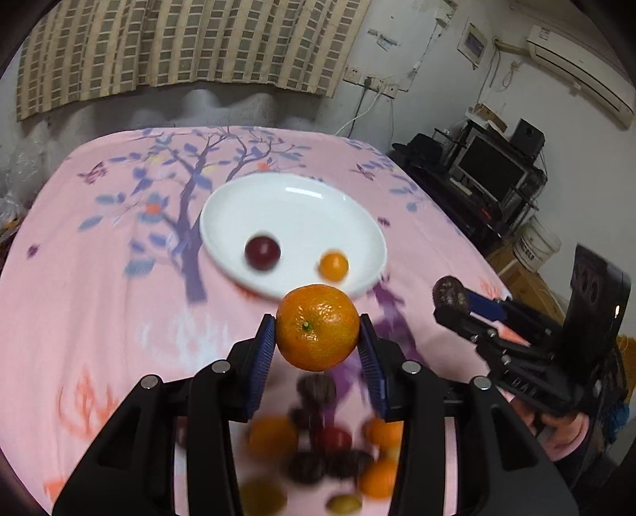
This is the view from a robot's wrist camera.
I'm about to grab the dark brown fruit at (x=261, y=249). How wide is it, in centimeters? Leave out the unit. 4
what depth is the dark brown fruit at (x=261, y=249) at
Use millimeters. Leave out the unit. 258
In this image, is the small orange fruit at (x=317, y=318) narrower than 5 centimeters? yes
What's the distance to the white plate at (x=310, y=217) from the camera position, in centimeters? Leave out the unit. 38
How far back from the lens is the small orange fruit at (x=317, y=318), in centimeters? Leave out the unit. 11
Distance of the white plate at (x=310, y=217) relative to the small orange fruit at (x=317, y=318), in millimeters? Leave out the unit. 287
